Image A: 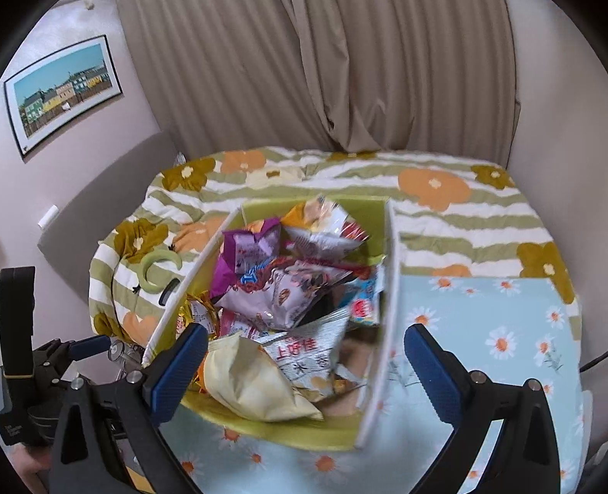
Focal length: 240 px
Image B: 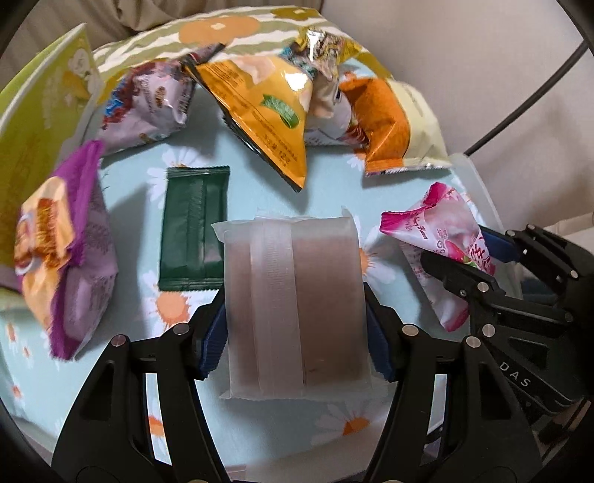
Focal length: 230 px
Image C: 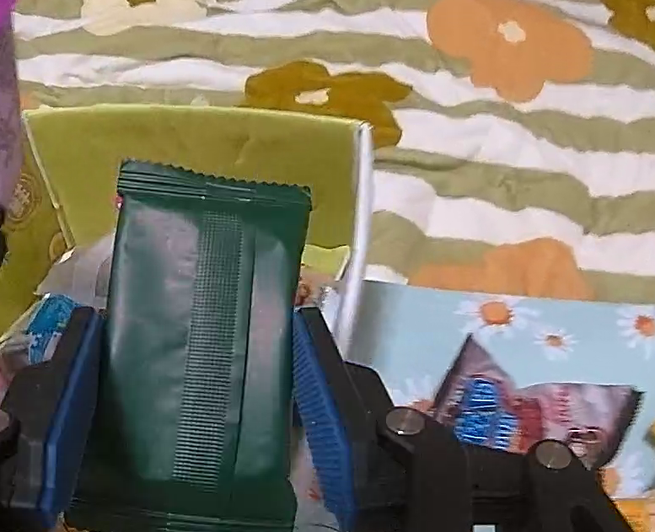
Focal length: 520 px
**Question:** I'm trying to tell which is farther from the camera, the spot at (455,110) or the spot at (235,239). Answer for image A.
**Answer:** spot at (455,110)

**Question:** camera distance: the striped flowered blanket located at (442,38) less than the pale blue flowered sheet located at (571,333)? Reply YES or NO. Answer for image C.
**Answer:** NO

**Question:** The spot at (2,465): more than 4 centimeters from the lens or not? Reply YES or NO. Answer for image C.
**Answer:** YES

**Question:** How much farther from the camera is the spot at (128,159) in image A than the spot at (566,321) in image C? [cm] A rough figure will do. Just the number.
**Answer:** 61

